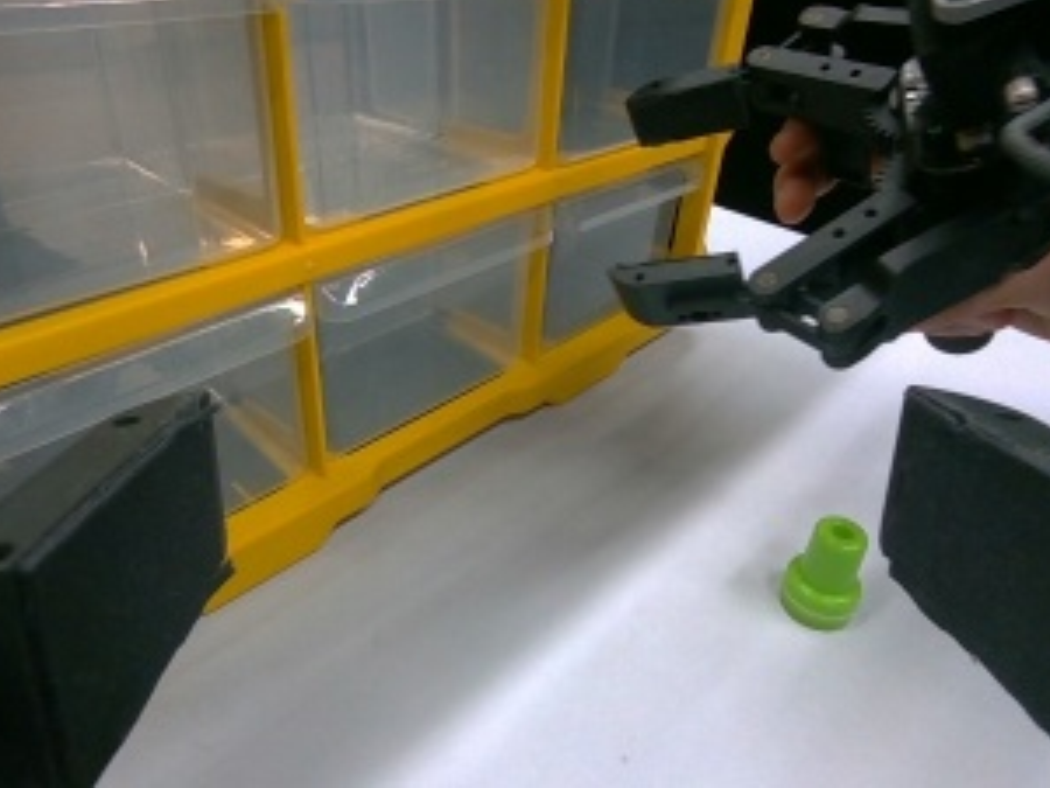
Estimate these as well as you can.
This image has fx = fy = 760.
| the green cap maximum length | 4.0 cm. |
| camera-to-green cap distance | 26.5 cm. |
